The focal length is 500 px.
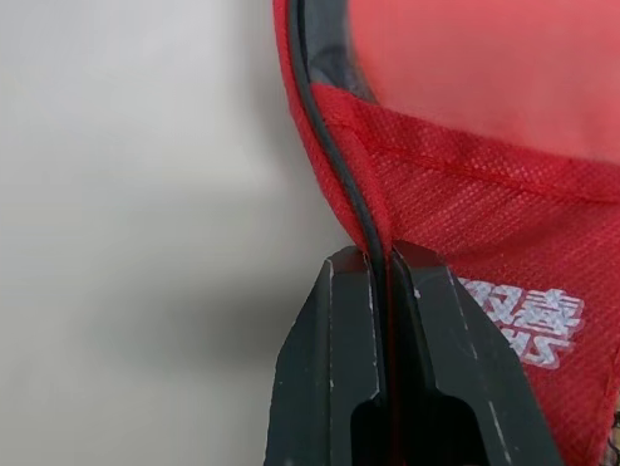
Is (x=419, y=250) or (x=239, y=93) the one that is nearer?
(x=419, y=250)

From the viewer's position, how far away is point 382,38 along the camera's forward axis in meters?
0.11

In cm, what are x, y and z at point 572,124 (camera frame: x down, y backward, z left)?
(-2.5, -11.3, -6.1)

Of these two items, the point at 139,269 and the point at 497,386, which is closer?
the point at 497,386

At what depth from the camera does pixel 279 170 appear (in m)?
0.12

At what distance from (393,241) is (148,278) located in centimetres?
5.4

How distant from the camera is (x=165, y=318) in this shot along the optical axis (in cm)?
10.7

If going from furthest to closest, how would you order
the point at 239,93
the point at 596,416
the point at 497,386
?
the point at 239,93, the point at 596,416, the point at 497,386

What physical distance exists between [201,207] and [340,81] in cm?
4.3

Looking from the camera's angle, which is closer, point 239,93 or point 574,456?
point 574,456

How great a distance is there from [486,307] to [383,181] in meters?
0.03

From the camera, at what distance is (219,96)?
124mm

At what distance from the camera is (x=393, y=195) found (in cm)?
10.6

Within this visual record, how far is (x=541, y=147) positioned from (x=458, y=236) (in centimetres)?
3.0

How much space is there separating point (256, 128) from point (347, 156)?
0.104ft

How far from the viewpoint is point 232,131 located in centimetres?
12.2

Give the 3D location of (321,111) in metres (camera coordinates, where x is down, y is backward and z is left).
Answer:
(-0.026, -0.105, -0.003)

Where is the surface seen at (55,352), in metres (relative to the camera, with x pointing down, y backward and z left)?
(0.025, -0.104, 0.052)

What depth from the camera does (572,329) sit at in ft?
0.30

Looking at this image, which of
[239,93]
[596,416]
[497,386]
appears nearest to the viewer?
[497,386]

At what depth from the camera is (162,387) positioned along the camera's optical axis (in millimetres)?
102

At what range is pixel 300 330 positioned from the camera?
0.238 ft

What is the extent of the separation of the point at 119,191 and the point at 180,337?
3.6 centimetres
